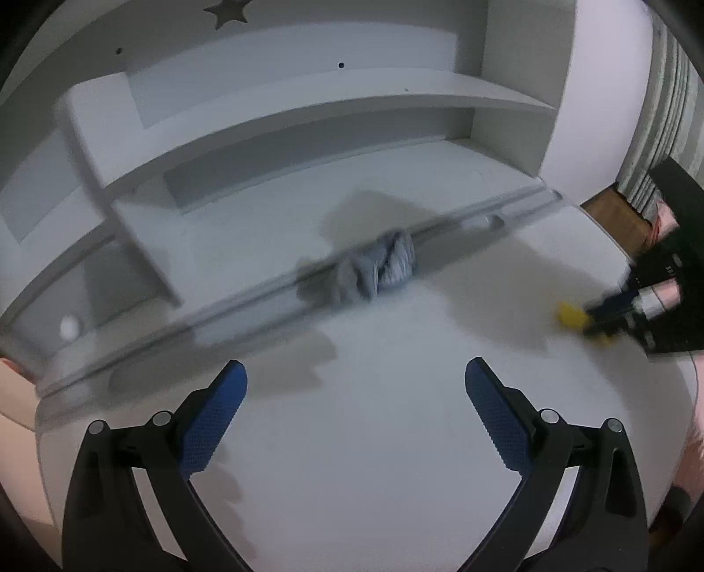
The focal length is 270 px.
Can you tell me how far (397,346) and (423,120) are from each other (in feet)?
1.068

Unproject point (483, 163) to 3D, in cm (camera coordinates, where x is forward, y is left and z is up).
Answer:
(32.9, -18.9, 17.7)

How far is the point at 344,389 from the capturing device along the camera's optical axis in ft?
0.497

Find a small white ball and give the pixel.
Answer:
[69, 328]

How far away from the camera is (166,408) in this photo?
137 mm

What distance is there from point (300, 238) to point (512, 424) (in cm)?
20.7

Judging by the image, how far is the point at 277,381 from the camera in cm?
15.4

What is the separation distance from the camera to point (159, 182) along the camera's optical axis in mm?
208

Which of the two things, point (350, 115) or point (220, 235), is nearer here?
point (220, 235)

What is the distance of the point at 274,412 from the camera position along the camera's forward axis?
0.142 meters

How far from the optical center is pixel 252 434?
0.133 metres

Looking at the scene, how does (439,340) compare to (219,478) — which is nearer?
(219,478)

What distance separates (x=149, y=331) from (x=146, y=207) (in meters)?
0.101

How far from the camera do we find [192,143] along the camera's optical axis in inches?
4.33

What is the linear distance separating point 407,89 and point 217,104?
0.146 meters

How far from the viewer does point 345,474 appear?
12.1 centimetres

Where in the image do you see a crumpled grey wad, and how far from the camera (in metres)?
(379, 266), 0.178 metres

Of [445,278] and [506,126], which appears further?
[506,126]

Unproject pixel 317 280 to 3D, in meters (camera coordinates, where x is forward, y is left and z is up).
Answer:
(0.200, 0.026, 0.004)
